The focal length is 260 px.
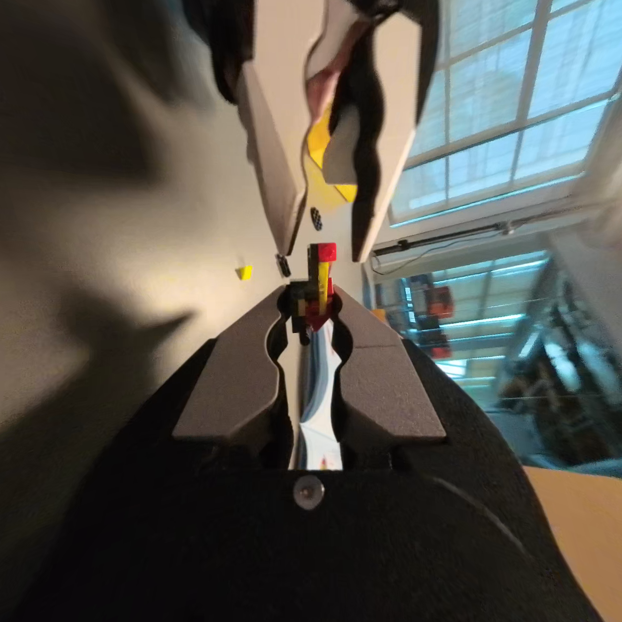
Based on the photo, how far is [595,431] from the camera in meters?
3.592

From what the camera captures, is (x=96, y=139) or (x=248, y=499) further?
(x=96, y=139)

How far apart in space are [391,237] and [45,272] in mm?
3904

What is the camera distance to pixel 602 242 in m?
2.637

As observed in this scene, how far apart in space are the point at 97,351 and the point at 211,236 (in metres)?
0.089

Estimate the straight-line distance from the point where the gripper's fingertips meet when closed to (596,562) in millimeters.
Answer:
489

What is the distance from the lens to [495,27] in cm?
205.2

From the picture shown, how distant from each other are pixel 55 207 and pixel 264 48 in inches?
3.45

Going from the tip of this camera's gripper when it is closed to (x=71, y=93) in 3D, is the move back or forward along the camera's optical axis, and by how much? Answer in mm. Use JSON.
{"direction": "back", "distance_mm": 56}

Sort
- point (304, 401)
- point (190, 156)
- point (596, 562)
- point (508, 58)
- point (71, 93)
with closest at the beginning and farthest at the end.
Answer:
point (71, 93)
point (190, 156)
point (304, 401)
point (596, 562)
point (508, 58)

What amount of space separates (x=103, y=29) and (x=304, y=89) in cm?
9.9

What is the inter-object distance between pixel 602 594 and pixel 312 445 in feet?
1.289

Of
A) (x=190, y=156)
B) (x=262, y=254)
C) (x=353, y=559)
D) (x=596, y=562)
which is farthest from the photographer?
(x=596, y=562)

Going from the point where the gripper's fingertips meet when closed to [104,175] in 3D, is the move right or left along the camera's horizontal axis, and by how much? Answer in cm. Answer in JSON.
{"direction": "left", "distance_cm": 8.1}

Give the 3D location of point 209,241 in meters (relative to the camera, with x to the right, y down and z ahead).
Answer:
(-0.059, -0.041, 0.153)

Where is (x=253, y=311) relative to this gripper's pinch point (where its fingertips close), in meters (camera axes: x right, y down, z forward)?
(-0.024, 0.014, -0.043)

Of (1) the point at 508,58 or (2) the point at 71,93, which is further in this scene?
(1) the point at 508,58

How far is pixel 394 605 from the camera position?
0.124ft

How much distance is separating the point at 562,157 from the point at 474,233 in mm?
3227

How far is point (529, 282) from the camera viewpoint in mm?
4297

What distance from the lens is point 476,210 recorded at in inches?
128.34

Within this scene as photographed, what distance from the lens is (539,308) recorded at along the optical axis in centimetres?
437.3

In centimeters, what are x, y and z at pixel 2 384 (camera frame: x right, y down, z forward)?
(-8.1, 1.9, 6.9)

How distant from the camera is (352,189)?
1.746 ft

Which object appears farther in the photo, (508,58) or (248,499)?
(508,58)

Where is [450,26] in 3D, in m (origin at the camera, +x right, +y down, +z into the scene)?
(1.104, -2.249, 2.065)

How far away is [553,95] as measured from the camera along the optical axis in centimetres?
236.7
